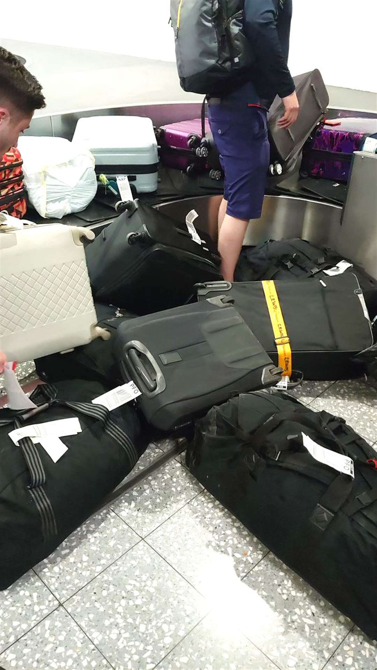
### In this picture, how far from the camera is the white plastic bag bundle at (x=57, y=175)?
roughly 2850 mm

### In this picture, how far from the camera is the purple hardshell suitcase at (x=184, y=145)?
roughly 3486 mm

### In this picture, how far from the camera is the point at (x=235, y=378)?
roughly 2129 mm

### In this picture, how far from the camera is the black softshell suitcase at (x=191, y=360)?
roughly 2130 mm

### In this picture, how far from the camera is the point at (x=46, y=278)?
roughly 2056 mm

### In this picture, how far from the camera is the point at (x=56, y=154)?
roughly 2854 mm

